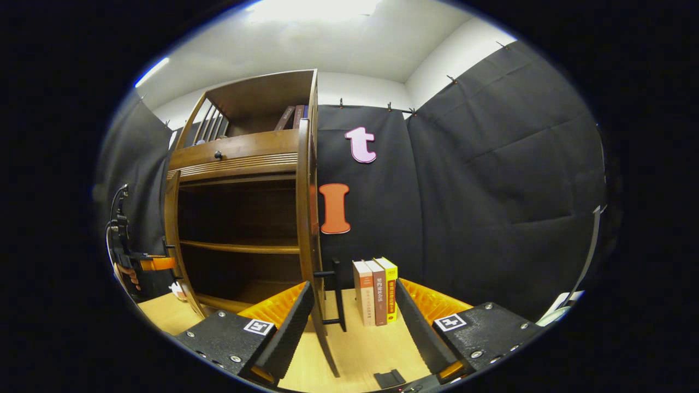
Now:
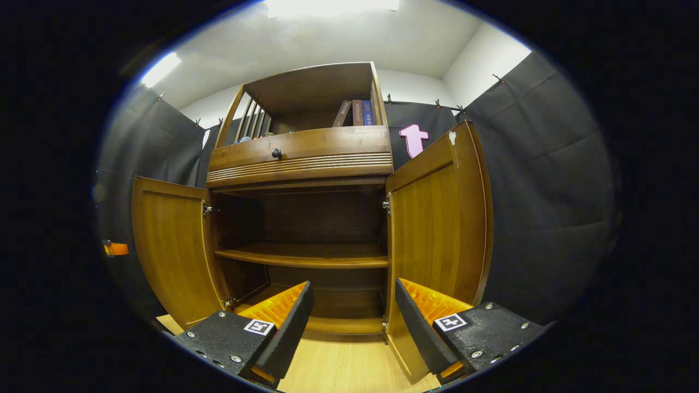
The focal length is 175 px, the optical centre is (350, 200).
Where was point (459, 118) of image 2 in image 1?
[410, 120]
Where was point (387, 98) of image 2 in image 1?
[339, 102]
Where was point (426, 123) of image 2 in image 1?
[374, 125]
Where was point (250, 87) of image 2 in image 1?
[211, 94]
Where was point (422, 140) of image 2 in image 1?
[368, 141]
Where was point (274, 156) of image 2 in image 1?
[216, 157]
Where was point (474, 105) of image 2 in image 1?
[425, 107]
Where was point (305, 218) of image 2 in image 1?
[250, 214]
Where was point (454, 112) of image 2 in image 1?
[405, 115]
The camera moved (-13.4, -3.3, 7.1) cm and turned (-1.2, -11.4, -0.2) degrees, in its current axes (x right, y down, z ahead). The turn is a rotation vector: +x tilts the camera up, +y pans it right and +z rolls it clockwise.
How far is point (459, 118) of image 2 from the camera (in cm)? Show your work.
Match in image 1: (410, 120)
Lens distortion: too large to triangulate
Depth: about 109.1 cm
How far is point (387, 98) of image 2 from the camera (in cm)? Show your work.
Match in image 1: (339, 102)
Lens distortion: too large to triangulate
Depth: about 110.1 cm
